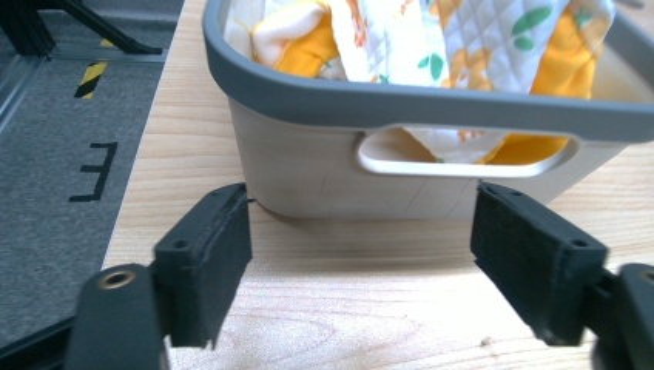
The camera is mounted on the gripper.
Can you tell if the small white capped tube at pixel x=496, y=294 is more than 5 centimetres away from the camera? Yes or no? Not in view
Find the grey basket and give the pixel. x=432, y=108
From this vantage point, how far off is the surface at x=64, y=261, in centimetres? 73.7
